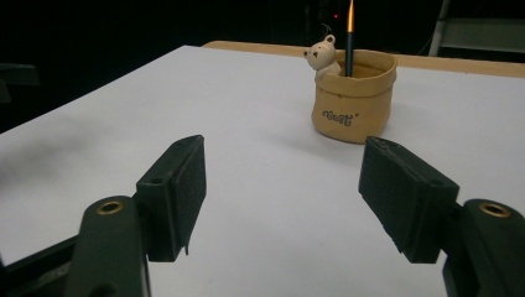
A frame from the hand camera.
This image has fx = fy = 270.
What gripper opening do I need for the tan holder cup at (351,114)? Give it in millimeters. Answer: 73 millimeters.
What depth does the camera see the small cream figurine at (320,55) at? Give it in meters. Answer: 0.252 meters.
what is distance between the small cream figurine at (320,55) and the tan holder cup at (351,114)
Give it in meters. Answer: 0.065 meters.
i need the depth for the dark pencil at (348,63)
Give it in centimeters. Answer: 28.0 centimeters.
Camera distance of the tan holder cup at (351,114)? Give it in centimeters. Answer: 26.5 centimeters.
